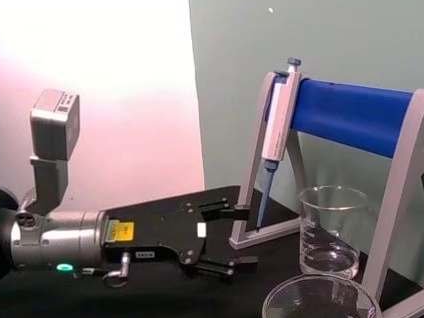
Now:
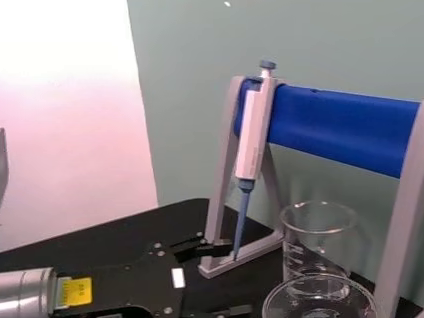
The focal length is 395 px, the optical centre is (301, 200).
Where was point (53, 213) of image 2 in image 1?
[115, 191]
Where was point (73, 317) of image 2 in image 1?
[118, 250]
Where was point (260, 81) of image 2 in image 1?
[286, 75]
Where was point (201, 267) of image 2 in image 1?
[231, 239]
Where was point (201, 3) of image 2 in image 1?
[249, 8]
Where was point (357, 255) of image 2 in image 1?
[367, 236]
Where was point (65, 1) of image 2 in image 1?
[137, 7]
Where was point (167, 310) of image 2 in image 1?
[189, 252]
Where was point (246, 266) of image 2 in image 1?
[269, 243]
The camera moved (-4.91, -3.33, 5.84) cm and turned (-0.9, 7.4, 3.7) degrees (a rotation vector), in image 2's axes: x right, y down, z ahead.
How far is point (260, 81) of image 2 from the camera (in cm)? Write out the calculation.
In image 1: (286, 75)
Lens distortion: small
Corrected for the turn = (286, 75) rotated by (0.9, -7.4, -3.7) degrees = (226, 69)
Parallax in x = 226 - 260 = -34 px
Pixels from centre = 226 - 301 = -75 px
Depth = (focal length * move right - pixels from centre * move ahead) / parallax = (395 * (-4.91) - (-75) * 5.84) / (-34) = (-1939.45 - (-438)) / (-34) = -1501.45 / (-34) = 44.2 cm
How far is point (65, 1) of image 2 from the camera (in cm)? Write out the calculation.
In image 1: (137, 7)
Lens distortion: small
Corrected for the turn = (137, 7) rotated by (0.9, -7.4, -3.7) degrees = (58, -1)
Parallax in x = 58 - 65 = -7 px, too small to triangulate
Depth by eye ≈ 79.3 cm
